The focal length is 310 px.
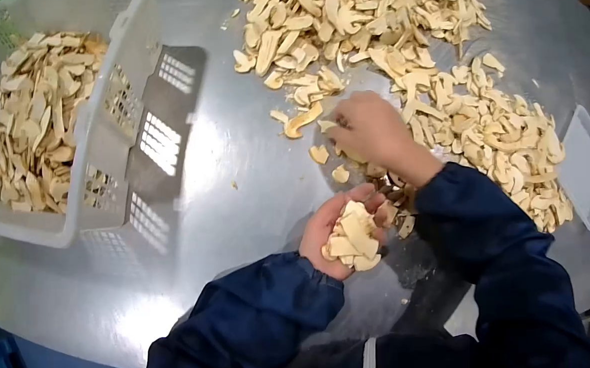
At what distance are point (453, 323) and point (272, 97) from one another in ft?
1.46

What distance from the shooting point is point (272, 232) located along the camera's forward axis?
0.41 m

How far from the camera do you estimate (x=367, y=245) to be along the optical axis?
36.0cm

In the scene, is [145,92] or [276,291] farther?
[145,92]

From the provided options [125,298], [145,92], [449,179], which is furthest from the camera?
[145,92]

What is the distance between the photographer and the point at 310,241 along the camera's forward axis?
1.187 feet

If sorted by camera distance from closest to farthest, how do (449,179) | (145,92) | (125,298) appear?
1. (449,179)
2. (125,298)
3. (145,92)

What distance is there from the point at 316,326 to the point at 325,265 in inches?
2.93

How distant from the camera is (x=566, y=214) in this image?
1.503 feet

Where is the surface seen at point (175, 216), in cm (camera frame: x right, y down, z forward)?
(-16.7, 4.3, 40.4)

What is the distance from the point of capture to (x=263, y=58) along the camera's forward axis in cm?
44.0

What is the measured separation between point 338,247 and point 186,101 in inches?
12.01

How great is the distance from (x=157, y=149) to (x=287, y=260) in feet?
0.81

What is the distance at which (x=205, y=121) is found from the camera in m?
0.43

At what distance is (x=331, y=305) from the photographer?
13.28 inches

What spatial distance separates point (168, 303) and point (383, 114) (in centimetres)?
38.1

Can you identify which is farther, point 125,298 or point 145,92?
point 145,92

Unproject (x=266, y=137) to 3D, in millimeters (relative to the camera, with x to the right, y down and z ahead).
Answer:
(-41, -65, 431)

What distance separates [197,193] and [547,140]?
62.7cm

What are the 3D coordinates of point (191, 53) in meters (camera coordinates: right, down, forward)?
(-0.175, -0.209, 0.449)

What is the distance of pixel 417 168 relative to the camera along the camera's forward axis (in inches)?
13.06

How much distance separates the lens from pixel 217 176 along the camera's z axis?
41.7 cm
